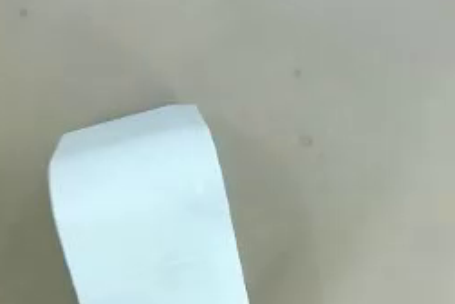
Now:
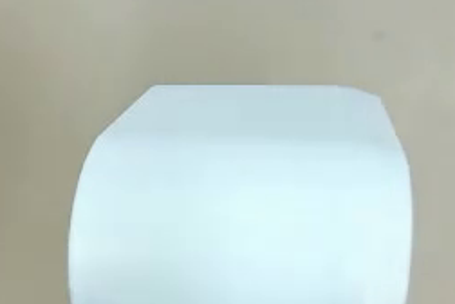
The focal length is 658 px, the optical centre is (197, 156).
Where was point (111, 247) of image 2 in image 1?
moved
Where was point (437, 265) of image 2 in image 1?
out of view
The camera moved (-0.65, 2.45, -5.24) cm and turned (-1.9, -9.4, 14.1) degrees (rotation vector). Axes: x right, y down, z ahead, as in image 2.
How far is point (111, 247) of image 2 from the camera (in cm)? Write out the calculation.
In image 1: it moved, so can't triangulate
Estimated depth ≈ 8.7 cm
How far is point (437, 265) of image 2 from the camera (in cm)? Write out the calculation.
In image 1: out of view, so can't triangulate
Estimated depth ≈ 31.1 cm
